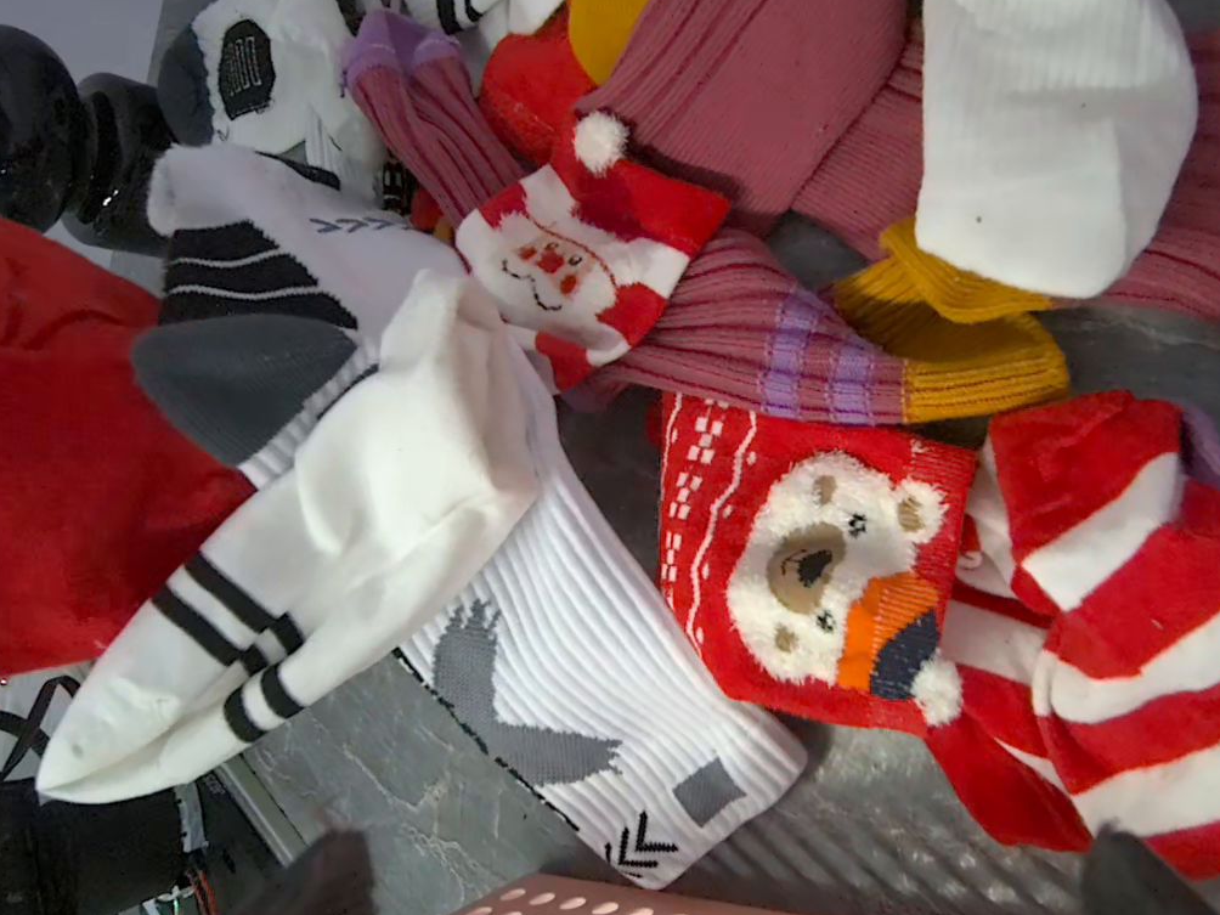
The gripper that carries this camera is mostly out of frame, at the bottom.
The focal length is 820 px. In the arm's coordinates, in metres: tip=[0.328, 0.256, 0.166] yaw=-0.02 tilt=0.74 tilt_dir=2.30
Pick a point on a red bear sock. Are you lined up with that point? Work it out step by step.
Red bear sock: pixel (819, 570)
Spot straight below the gripper: (1002, 663)
Error right in the picture: about -0.044 m
Error up in the picture: about 0.021 m
Picture right, in the arm's axes = (cos(yaw), sin(yaw)) = (cos(-0.02), sin(-0.02)) = (1.000, -0.020)
Picture up, in the arm's axes = (-sin(yaw), cos(yaw)) = (0.020, 1.000)
Move = error right * picture right + error up * picture up = -0.044 * (1.000, -0.020) + 0.021 * (0.020, 1.000) = (-0.044, 0.022) m
New position = tip + move = (0.328, 0.256) + (-0.044, 0.022) = (0.284, 0.278) m
Distance to move = sqrt((-0.044)^2 + 0.022^2) = 0.049 m
Lined up (within 0.02 m)? 0.049 >= 0.02, so no
